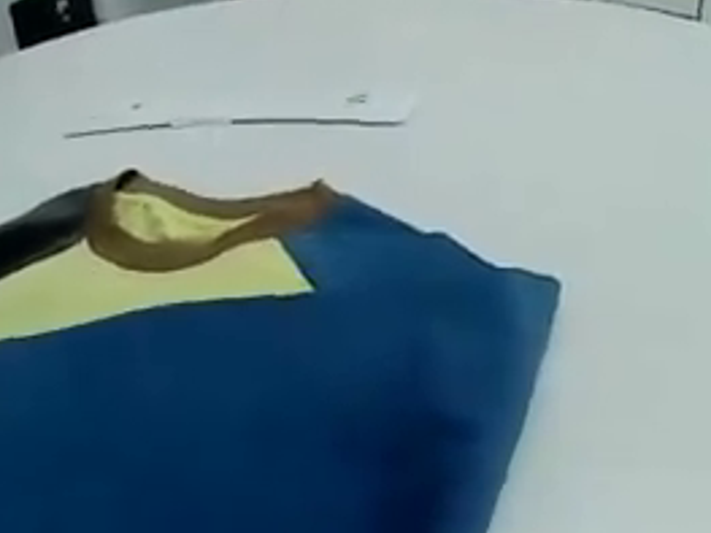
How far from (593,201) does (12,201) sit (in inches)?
14.98

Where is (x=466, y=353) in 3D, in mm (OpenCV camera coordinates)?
(33, 26, 168)

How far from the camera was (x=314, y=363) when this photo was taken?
17.1 centimetres

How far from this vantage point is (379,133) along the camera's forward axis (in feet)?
1.167

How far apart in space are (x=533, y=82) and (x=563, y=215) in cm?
21.4

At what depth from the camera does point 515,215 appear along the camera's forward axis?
26.5 centimetres

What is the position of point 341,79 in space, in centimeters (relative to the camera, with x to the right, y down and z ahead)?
(-1.2, -15.6, 45.5)

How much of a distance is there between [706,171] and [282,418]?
0.981ft

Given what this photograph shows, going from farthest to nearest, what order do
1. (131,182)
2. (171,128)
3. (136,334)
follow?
(171,128) → (131,182) → (136,334)

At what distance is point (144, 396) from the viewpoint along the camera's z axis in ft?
0.551

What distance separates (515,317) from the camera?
0.615 feet

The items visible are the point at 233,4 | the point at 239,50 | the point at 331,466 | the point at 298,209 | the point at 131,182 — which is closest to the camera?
the point at 331,466

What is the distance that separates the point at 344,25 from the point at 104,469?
1.985ft

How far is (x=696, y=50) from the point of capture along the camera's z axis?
0.570 metres

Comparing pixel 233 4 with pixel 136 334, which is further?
pixel 233 4

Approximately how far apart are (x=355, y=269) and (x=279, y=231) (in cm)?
5.1

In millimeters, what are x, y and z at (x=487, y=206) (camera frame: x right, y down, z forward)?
(64, -30, 272)

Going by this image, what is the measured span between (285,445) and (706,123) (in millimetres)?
400

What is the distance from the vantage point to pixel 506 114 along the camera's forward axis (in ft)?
1.219

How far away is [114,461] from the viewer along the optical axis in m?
0.149

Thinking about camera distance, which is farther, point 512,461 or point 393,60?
point 393,60

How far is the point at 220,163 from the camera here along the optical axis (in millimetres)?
345

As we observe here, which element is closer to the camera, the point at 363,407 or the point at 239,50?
the point at 363,407
